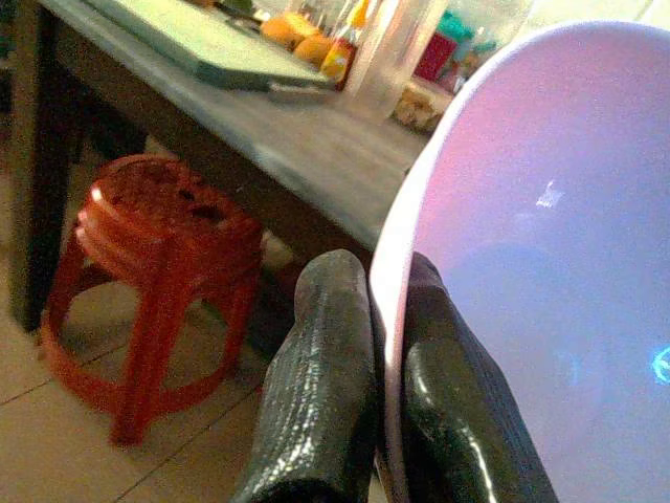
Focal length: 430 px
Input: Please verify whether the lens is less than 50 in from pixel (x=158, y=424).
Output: Yes.
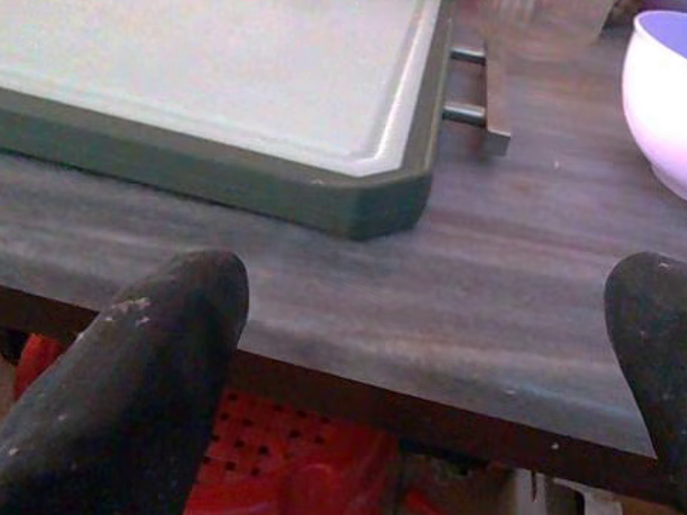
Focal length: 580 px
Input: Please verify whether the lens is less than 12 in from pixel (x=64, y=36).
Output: Yes.
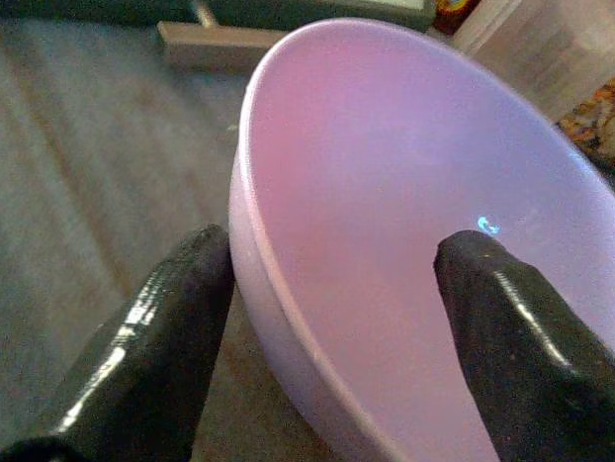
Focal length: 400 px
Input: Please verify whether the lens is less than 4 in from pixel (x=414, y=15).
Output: No.
